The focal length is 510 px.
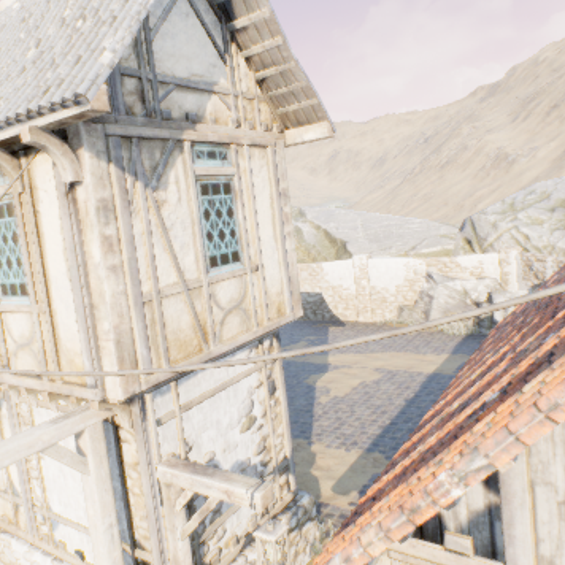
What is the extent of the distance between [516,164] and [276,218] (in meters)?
76.3

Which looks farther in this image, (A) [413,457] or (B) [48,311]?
(B) [48,311]

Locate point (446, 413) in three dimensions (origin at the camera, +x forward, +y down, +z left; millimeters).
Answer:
(5390, 1327, -1659)

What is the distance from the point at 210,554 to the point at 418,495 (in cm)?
485

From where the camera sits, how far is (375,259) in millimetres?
24331

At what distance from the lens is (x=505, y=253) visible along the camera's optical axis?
21.2 metres

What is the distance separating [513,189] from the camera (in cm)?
6849

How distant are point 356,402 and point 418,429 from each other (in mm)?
9279

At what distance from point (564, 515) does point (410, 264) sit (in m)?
20.4

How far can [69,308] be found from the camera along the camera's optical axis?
5.59 m

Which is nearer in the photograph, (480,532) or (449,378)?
(480,532)

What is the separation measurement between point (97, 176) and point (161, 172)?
93cm

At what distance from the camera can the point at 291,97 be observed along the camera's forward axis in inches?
321

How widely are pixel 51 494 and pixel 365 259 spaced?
18.9m

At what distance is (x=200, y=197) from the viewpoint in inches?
262

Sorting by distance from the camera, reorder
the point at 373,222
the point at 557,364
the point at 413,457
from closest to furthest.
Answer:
the point at 557,364 → the point at 413,457 → the point at 373,222

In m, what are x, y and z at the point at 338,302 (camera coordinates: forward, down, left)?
(25.72, 0.94, -2.74)

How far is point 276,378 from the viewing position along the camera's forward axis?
27.9 ft

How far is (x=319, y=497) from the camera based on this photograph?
10.6 meters

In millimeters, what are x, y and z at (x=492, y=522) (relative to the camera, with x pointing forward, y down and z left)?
(3877, 1734, -1508)

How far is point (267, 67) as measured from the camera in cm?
776

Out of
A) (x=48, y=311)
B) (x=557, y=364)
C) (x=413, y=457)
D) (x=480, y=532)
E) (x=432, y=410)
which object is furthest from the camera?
(x=432, y=410)

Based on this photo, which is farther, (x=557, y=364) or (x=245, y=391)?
(x=245, y=391)
